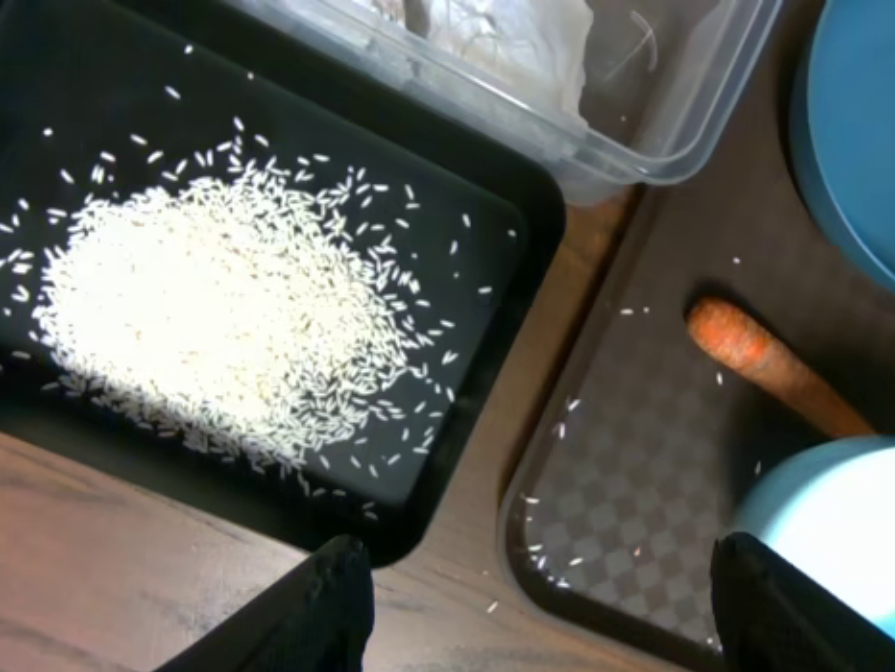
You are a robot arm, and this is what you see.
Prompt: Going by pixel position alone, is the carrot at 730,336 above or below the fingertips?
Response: Above

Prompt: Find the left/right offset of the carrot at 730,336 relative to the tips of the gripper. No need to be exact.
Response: Right 4in

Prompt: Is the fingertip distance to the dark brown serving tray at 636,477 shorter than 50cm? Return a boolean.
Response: True

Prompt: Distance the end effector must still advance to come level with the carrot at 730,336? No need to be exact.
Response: 8in

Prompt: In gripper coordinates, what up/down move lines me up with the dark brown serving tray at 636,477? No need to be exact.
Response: Down 5in

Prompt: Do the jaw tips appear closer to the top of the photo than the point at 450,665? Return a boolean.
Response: True

